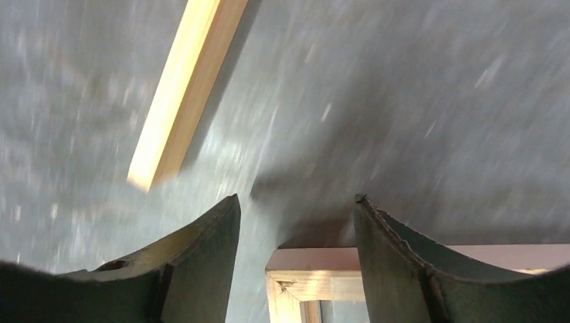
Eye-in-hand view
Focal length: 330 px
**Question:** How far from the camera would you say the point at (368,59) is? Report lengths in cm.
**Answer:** roughly 14 cm

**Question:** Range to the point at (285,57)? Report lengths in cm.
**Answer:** roughly 15 cm

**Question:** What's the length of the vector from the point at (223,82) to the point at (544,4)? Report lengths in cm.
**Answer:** roughly 13 cm

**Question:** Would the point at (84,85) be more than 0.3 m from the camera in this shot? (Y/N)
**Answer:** N

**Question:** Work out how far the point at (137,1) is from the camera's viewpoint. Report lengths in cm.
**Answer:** roughly 16 cm

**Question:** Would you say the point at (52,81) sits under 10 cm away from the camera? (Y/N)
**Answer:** N

